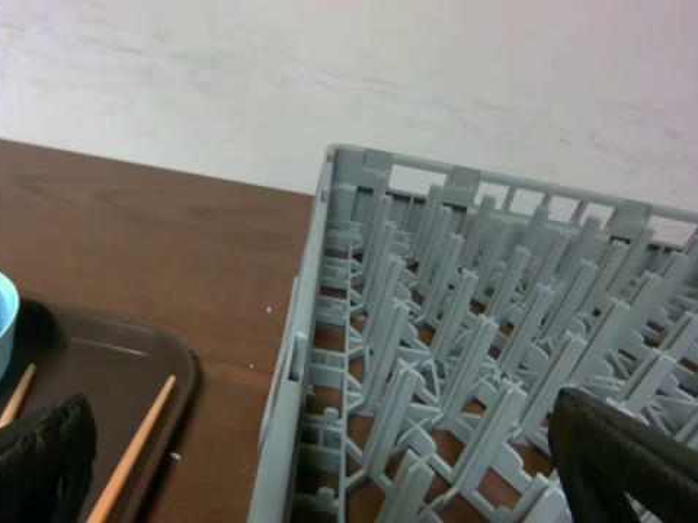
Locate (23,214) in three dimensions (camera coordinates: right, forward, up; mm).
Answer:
(-319, 436, 46)

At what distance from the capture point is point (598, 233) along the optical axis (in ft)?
1.57

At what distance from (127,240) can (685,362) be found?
52.6 cm

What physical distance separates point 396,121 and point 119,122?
0.34 metres

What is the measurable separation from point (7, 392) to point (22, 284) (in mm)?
119

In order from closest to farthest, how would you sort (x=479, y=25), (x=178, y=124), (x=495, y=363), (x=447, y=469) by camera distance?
(x=447, y=469) → (x=495, y=363) → (x=479, y=25) → (x=178, y=124)

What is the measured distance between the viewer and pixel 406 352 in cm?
35.9

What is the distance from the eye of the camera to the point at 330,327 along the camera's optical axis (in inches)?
14.59

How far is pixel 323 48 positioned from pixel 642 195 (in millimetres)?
434

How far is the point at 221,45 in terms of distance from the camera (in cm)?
52.8

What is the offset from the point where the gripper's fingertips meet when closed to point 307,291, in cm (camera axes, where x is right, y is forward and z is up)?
(-1.5, 15.8, 1.8)

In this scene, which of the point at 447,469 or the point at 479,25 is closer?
the point at 447,469

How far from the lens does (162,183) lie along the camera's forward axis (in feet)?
1.82

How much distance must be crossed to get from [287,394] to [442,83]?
465 mm

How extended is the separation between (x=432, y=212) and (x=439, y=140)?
0.377 ft

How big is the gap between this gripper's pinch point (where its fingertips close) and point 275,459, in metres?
0.08

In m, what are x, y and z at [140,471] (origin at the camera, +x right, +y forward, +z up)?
(-0.112, 0.245, -0.113)

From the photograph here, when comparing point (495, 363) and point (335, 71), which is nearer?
point (495, 363)

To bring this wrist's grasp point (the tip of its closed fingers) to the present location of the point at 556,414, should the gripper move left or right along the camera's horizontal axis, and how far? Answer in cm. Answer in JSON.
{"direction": "right", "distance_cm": 4.9}

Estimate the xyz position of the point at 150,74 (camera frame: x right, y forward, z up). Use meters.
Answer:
(-0.237, 0.542, 0.223)

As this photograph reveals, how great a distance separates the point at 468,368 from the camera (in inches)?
11.83

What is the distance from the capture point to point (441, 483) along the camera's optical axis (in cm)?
27.9

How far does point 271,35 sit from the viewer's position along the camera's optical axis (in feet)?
1.72

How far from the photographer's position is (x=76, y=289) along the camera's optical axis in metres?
0.36

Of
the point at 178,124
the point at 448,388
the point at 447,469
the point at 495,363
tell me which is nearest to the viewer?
the point at 447,469

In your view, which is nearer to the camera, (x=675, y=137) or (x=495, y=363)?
(x=495, y=363)

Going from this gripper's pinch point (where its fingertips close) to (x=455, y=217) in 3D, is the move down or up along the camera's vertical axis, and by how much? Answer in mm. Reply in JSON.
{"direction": "up", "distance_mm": 83}
